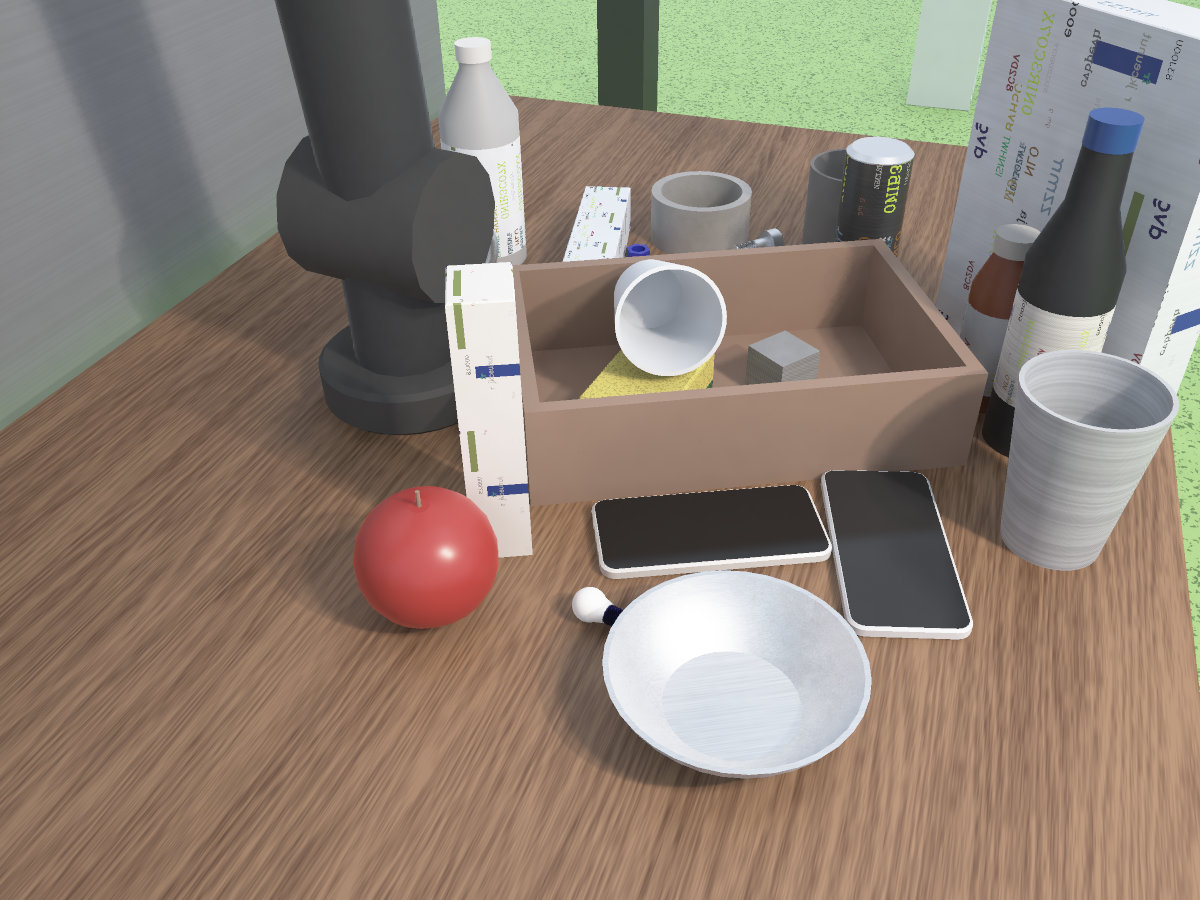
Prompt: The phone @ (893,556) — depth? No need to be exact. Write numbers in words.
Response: six hundred forty-three millimetres

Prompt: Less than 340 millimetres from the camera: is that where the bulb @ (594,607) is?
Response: no

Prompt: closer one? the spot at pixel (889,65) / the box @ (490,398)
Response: the box @ (490,398)

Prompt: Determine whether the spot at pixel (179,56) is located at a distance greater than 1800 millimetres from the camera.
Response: no

